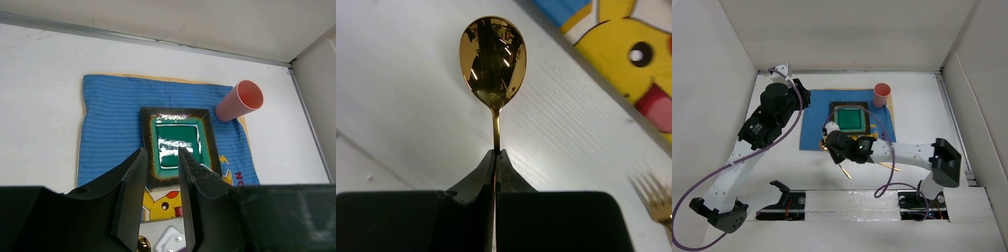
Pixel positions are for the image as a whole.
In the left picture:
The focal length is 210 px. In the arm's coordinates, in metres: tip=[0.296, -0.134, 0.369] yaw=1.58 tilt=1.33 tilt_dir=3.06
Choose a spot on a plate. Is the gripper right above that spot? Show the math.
Plate: pixel (178, 144)
Going straight down, the gripper lands at: (116, 199)
Offset right in the image ≈ 0.148 m
Offset up in the image ≈ 0.141 m
Image right, in the arm's axes = (cos(yaw), sin(yaw)) = (cos(1.58), sin(1.58)) = (-0.009, 1.000)
Image up, in the arm's axes = (-sin(yaw), cos(yaw)) = (-1.000, -0.009)
Move = offset right × image right + offset up × image up = 0.148 × (-0.009, 1.000) + 0.141 × (-1.000, -0.009) = (-0.142, 0.147) m
New position = tip + move = (0.296, -0.134) + (-0.142, 0.147) = (0.154, 0.013) m
Length of the move = √((-0.142)² + 0.147²) = 0.204 m
Lined up (within 0.02 m)? 0.204 ≥ 0.02, so no
